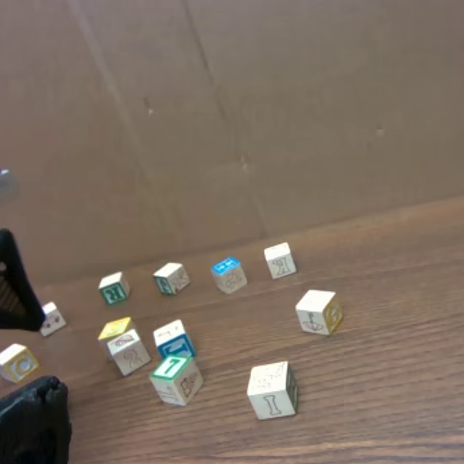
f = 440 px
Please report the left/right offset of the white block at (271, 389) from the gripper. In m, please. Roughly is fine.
0.02m to the left.

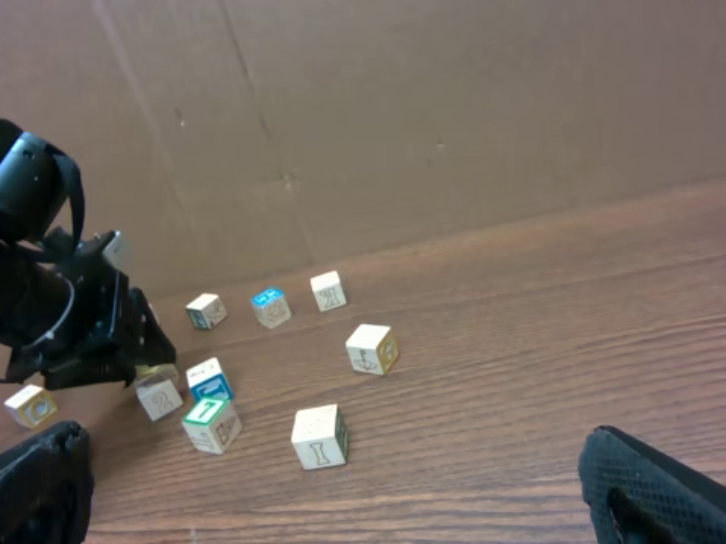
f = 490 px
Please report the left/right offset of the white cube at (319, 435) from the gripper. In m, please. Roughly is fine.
0.02m to the left.

